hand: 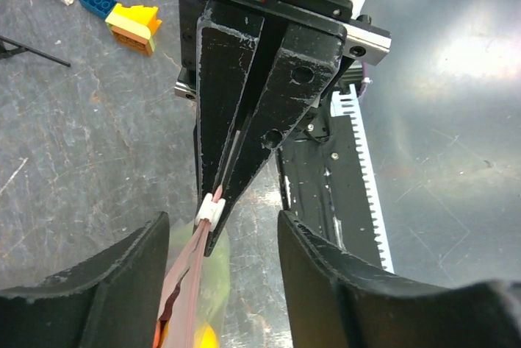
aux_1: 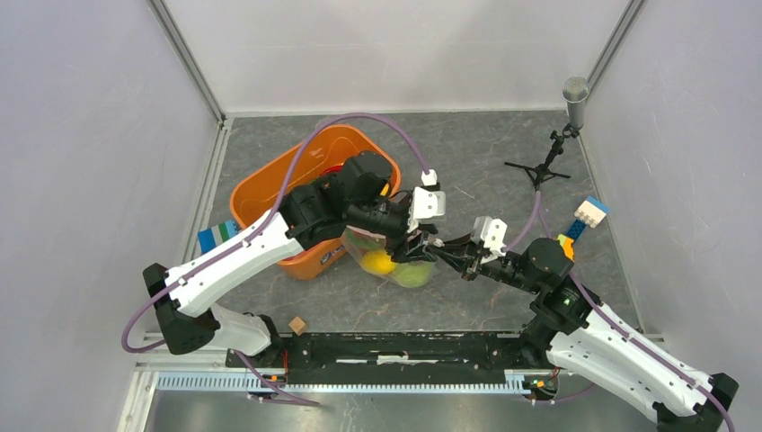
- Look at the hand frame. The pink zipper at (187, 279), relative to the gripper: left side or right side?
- left
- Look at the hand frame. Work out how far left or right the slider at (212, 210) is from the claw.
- left by 0.005 m
